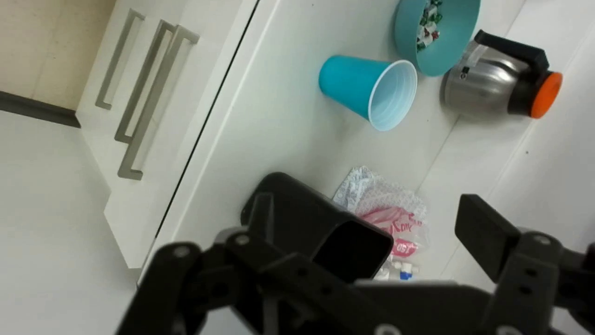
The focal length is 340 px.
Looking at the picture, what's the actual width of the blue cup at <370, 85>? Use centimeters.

~8.0 centimeters

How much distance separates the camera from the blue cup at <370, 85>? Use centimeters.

~43.2 centimeters

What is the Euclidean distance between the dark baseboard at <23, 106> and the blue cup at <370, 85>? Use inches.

~46.1 inches

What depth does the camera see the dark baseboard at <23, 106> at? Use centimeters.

~108.7 centimeters

